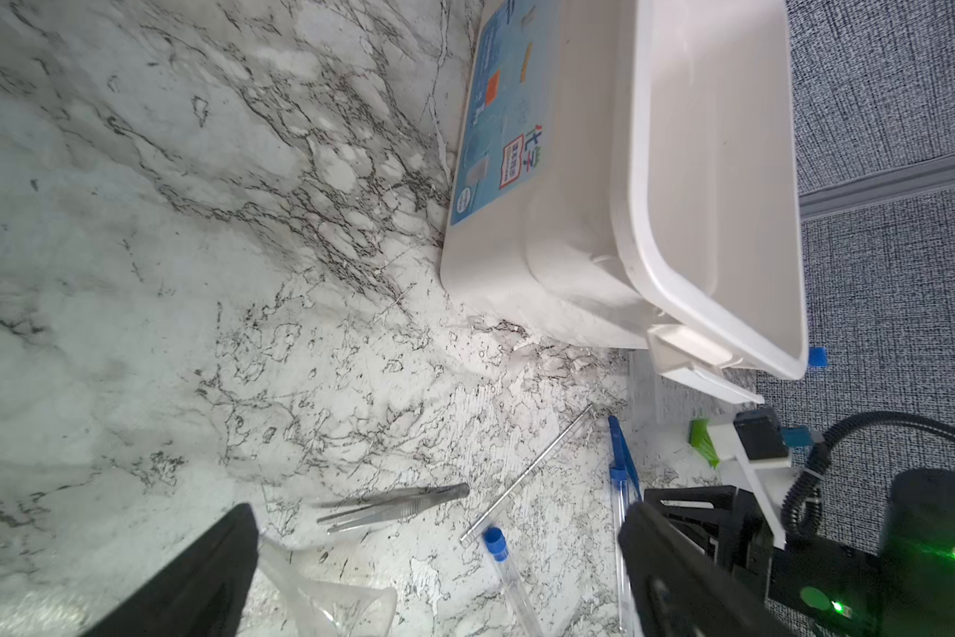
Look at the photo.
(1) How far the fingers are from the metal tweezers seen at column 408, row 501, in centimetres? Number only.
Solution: 18.6
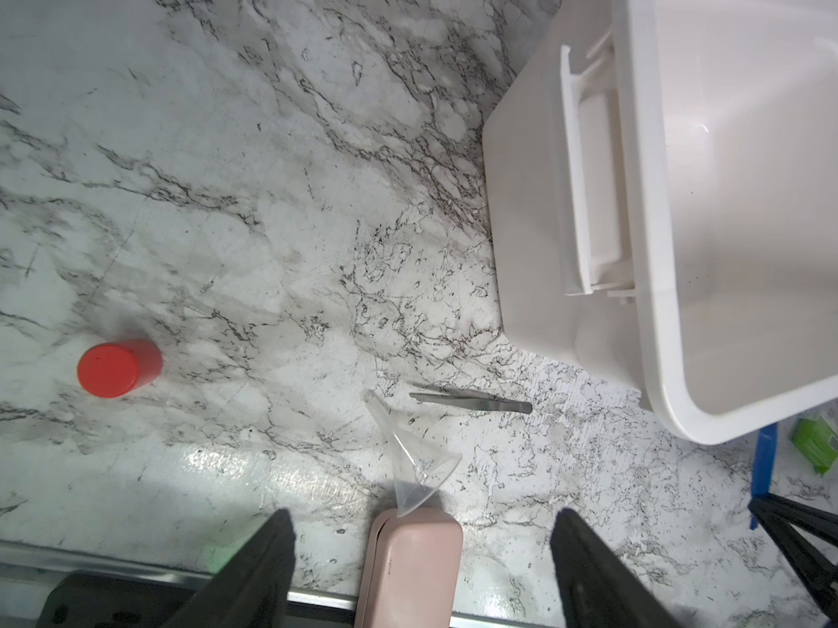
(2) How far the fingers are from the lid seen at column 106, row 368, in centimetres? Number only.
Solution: 20.7
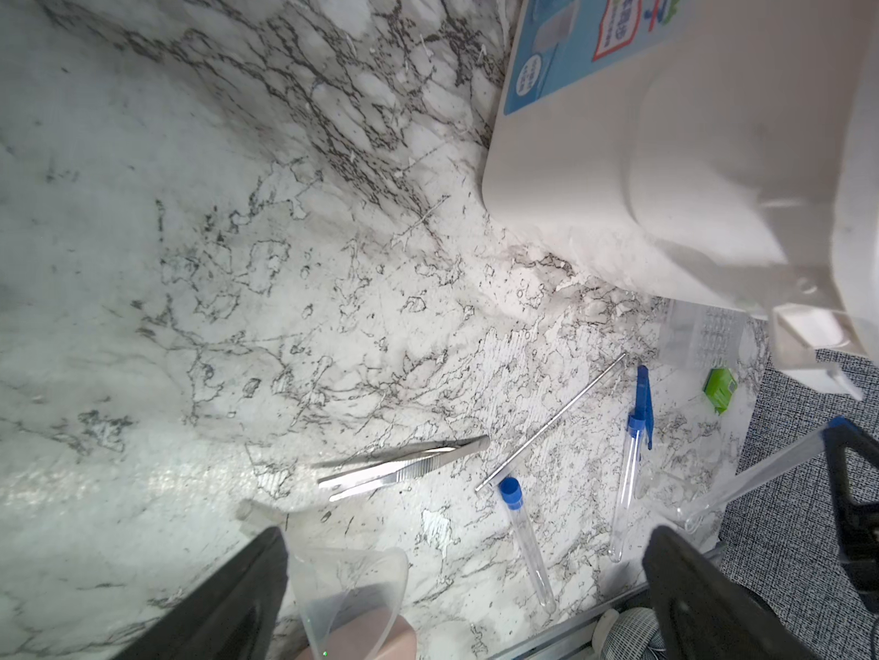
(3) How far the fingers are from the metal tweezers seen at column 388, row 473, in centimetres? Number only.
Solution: 13.1
